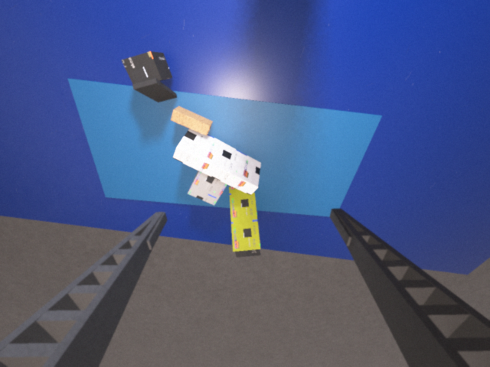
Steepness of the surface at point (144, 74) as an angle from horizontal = 0°
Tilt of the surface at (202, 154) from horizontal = 74°
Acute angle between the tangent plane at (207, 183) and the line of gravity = 90°
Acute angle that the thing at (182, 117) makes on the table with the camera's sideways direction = 25°
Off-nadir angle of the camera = 32°
